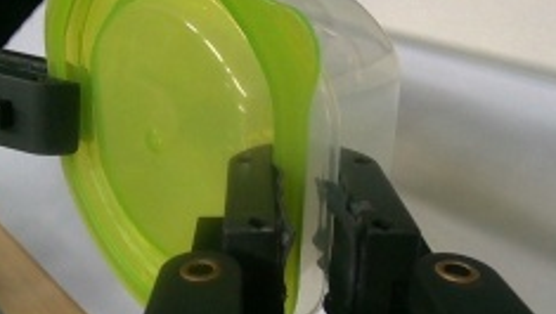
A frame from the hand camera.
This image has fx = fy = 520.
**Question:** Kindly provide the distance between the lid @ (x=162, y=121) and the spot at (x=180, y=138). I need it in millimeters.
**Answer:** 9 millimeters

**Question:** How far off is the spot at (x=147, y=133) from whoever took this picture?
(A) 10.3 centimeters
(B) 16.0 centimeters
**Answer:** (B) 16.0 centimeters

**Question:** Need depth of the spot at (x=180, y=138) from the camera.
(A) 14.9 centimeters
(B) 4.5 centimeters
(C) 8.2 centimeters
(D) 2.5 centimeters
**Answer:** (A) 14.9 centimeters

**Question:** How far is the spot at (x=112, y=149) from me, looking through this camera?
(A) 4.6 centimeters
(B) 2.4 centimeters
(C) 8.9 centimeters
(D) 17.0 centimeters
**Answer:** (D) 17.0 centimeters

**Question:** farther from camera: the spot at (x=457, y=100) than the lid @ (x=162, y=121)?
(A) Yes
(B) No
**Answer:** (A) Yes

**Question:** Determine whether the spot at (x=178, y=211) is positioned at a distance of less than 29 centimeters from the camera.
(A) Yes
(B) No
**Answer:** (A) Yes

